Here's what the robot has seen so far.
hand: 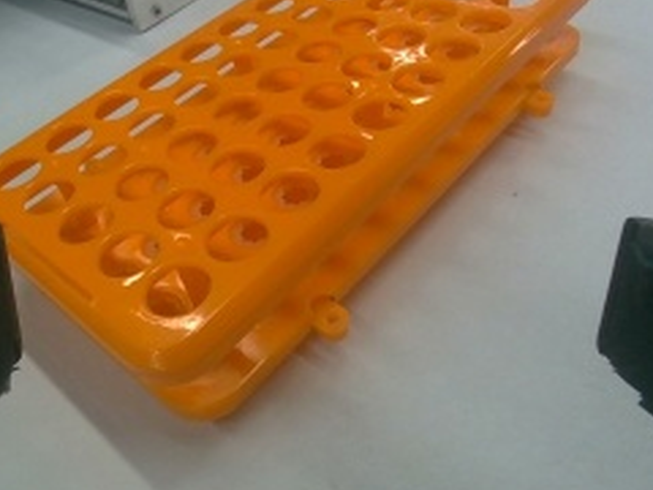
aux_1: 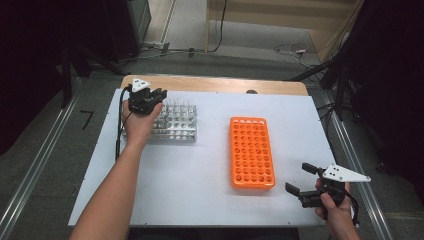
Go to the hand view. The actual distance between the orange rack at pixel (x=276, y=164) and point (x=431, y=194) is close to 61 mm.
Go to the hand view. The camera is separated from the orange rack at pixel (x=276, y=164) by 185 mm.
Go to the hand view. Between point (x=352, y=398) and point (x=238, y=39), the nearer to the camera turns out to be point (x=352, y=398).
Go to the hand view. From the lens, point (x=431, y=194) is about 215 mm away.
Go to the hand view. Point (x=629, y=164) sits 244 mm from the camera.
